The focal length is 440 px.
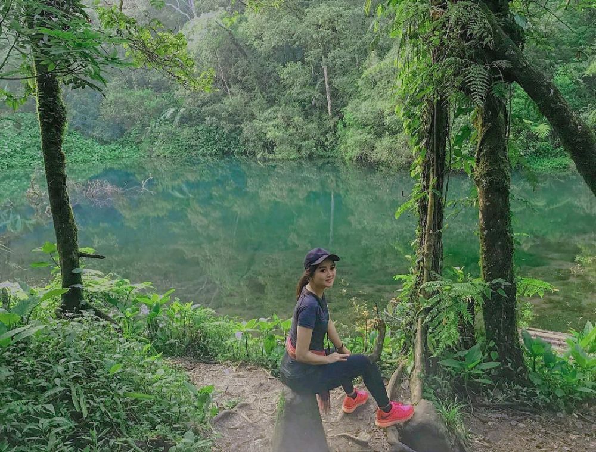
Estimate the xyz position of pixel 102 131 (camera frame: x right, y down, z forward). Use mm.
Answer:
(-16030, -7734, 36281)

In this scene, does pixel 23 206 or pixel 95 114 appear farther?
pixel 95 114

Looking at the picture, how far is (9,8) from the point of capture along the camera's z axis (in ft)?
6.88

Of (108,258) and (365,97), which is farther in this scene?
(365,97)

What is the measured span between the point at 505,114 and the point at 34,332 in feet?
11.7

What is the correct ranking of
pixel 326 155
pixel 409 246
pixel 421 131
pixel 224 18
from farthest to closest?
pixel 326 155 → pixel 409 246 → pixel 224 18 → pixel 421 131

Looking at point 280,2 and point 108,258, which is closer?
point 280,2

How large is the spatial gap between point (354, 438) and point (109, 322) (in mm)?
2396

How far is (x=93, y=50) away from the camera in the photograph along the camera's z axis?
228cm

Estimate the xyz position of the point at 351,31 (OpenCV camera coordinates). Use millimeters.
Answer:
(3088, -11250, 25578)

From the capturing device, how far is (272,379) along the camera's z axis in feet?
13.5

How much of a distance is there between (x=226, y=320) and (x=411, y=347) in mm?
2674

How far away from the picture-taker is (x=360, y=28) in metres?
25.4

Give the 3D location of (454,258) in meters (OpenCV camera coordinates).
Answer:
(3.43, 0.71, 9.69)

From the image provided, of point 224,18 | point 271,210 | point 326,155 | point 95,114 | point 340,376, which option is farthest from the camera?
point 95,114

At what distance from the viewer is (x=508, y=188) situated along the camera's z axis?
3.37 metres

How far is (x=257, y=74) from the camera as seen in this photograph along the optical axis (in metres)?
31.9

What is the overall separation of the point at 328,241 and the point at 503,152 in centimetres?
928

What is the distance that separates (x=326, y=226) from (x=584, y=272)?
7319 mm

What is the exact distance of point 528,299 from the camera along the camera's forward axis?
746cm

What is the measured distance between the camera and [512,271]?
3.46 metres

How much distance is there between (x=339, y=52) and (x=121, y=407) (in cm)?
2607

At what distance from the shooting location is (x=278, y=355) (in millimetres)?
4465
